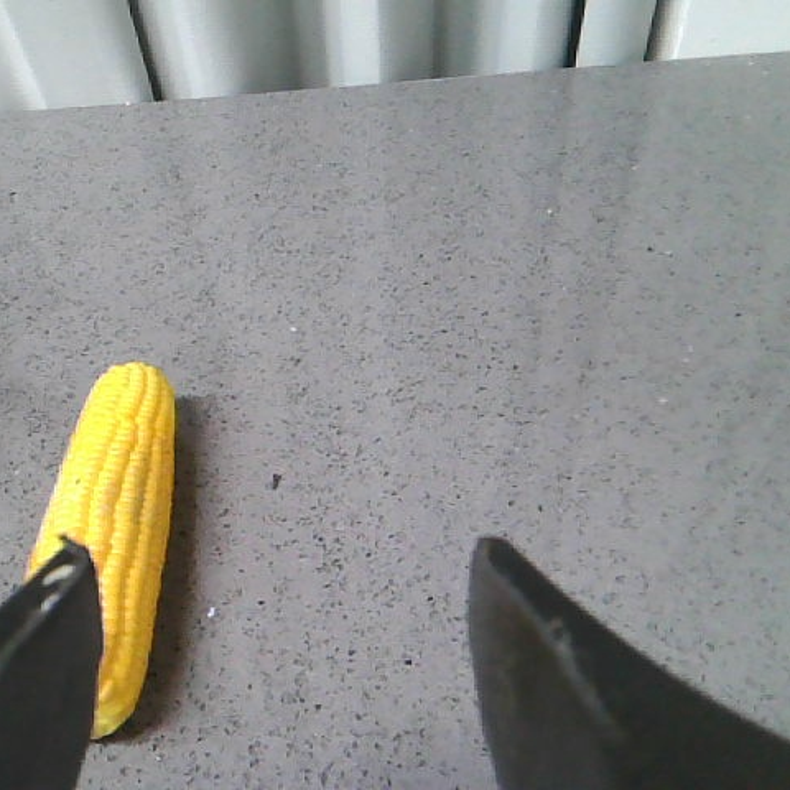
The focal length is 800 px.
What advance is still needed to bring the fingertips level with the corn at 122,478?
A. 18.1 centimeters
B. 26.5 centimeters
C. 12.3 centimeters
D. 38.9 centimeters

A

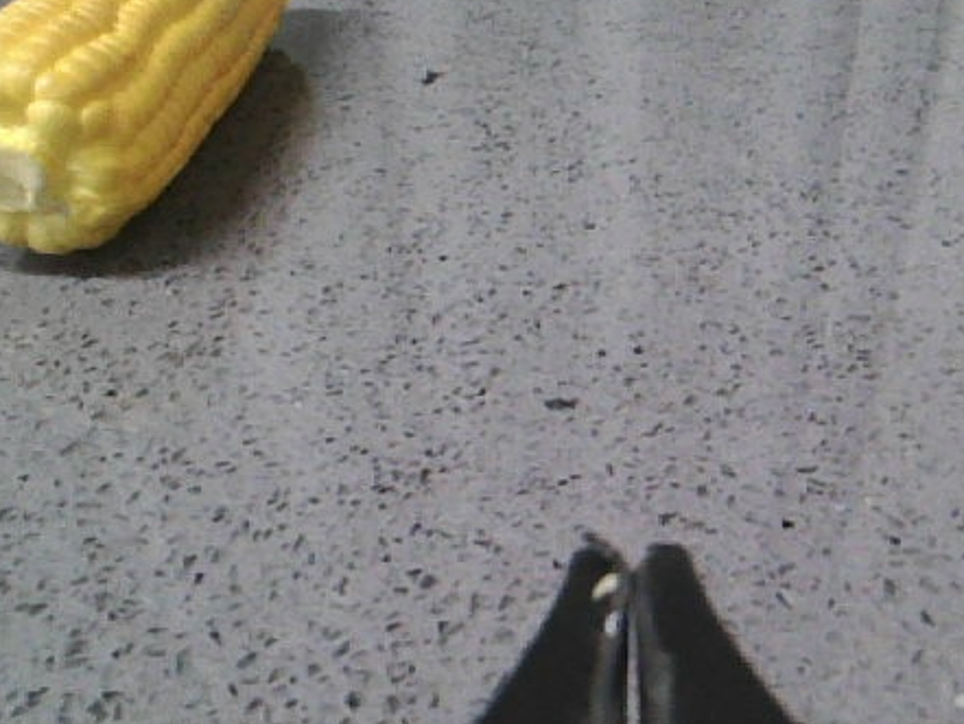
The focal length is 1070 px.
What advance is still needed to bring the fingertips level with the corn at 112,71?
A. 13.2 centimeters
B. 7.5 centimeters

A

